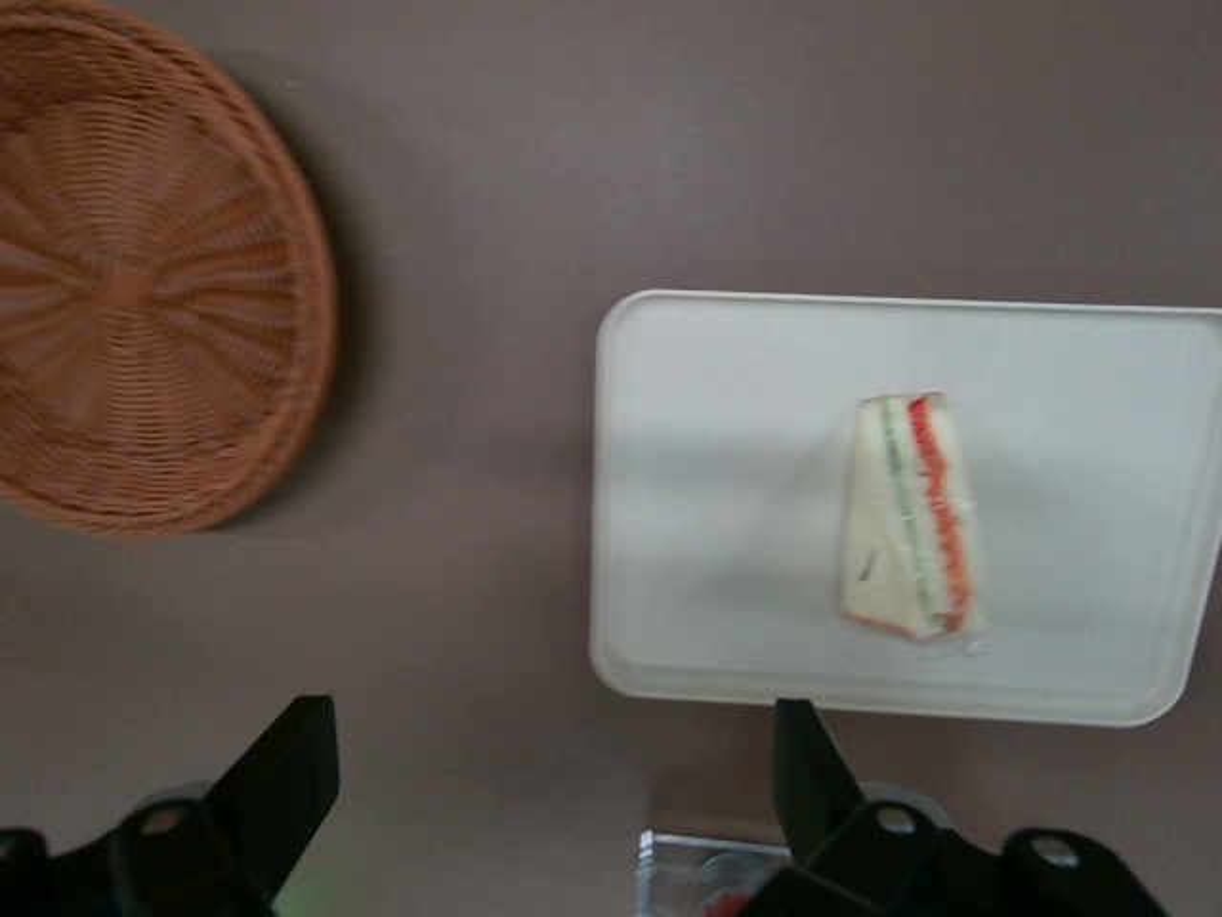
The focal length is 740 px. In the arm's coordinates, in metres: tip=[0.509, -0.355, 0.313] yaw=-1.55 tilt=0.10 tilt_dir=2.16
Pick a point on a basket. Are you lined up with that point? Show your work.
Basket: pixel (167, 277)
Going straight down, the gripper lands at: (636, 444)
Error right in the image ≈ -0.284 m
Error up in the image ≈ 0.104 m
Image right, in the arm's axes = (cos(yaw), sin(yaw)) = (cos(-1.55), sin(-1.55)) = (0.021, -1.000)
Image up, in the arm's axes = (-sin(yaw), cos(yaw)) = (1.000, 0.021)
Move = error right × image right + error up × image up = -0.284 × (0.021, -1.000) + 0.104 × (1.000, 0.021) = (0.098, 0.286) m
Goal = tip + move = (0.509, -0.355) + (0.098, 0.286) = (0.607, -0.069) m
Distance to move = √(0.098² + 0.286²) = 0.302 m
Lined up (within 0.02 m)? 0.302 ≥ 0.02, so no
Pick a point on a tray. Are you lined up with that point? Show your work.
Tray: pixel (1089, 405)
Going straight down, the gripper lands at: (636, 444)
Error right in the image ≈ 0.269 m
Error up in the image ≈ 0.025 m
Image right, in the arm's axes = (cos(yaw), sin(yaw)) = (cos(-1.55), sin(-1.55)) = (0.021, -1.000)
Image up, in the arm's axes = (-sin(yaw), cos(yaw)) = (1.000, 0.021)
Move = error right × image right + error up × image up = 0.269 × (0.021, -1.000) + 0.025 × (1.000, 0.021) = (0.031, -0.268) m
Goal = tip + move = (0.509, -0.355) + (0.031, -0.268) = (0.540, -0.623) m
Distance to move = √(0.031² + (-0.268)²) = 0.270 m
Lined up (within 0.02 m)? 0.270 ≥ 0.02, so no
